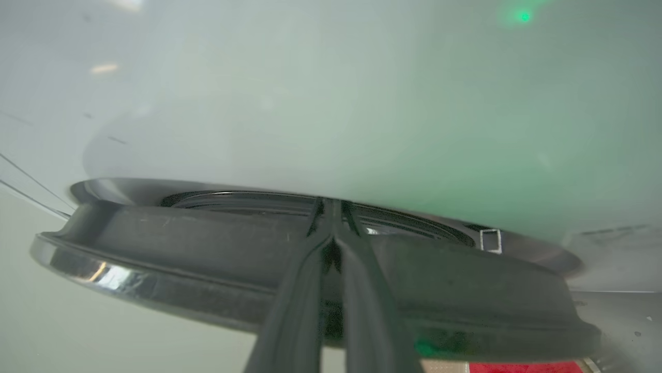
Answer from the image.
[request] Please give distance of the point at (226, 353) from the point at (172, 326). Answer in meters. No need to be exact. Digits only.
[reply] 0.11
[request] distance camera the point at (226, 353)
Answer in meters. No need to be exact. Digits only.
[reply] 0.44
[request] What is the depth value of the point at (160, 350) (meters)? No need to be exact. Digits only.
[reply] 0.39
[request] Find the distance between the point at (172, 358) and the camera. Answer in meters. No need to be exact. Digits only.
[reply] 0.40
